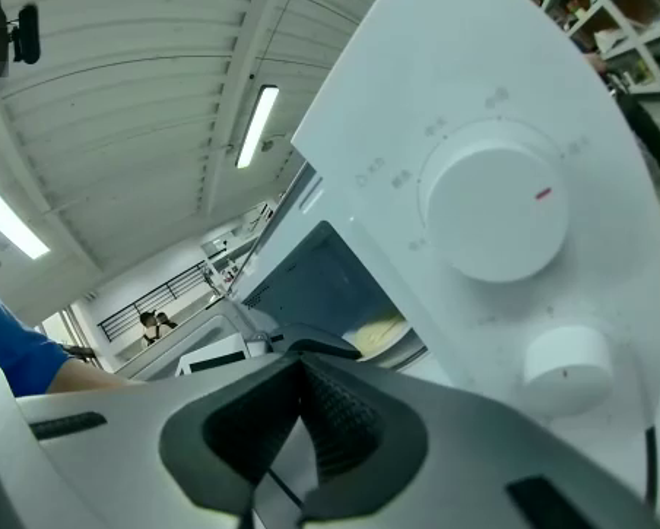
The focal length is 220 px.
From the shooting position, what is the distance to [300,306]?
1.386 ft

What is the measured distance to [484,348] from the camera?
90 millimetres

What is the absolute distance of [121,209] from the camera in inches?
72.34

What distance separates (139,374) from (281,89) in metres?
2.99

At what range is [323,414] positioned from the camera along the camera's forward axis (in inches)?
3.43

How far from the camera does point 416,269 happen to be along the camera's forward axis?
8.9 centimetres

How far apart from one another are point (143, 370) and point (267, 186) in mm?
4006

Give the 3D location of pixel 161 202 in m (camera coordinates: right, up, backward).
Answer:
(-2.201, 0.798, -2.318)

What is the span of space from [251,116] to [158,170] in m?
1.22

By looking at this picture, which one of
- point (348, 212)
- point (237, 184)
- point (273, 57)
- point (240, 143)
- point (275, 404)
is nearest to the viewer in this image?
point (275, 404)

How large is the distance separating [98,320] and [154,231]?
10.223 feet

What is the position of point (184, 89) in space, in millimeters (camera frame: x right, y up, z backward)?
(-1217, 1515, -1313)

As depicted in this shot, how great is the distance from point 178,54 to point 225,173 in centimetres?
174.5

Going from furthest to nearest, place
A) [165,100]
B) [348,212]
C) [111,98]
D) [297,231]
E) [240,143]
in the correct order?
[240,143] > [165,100] > [111,98] > [297,231] > [348,212]

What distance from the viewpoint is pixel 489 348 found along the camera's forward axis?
0.09 meters

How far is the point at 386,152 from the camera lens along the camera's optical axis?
70 mm

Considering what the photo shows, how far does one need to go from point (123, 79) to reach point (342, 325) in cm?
207.7

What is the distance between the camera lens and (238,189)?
334.3cm

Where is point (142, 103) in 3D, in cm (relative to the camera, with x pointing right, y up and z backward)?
(-147.7, 129.9, -111.3)

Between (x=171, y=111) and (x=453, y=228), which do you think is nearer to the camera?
(x=453, y=228)

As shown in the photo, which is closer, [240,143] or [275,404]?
[275,404]

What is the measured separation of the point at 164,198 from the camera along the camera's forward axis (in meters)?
2.30
